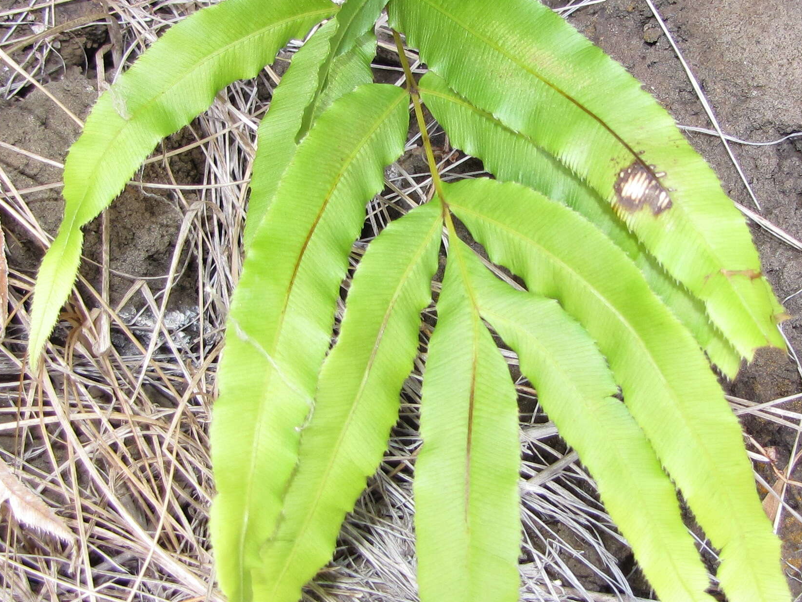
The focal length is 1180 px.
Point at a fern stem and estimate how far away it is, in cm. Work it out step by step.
Pixel: (418, 112)
Edge pixels: (395, 25), (443, 210)
Apparent span = √((443 − 395)² + (210 − 25)²) = 191 px
Physical span ≈ 3.9 cm
Depth = focal length × physical span / apparent span = 1180 × 3.9 / 191 = 24.1 cm
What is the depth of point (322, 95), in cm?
23.5
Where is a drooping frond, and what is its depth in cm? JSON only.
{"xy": [468, 550], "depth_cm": 20.8}
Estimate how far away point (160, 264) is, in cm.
25.9
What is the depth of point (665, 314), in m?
0.22
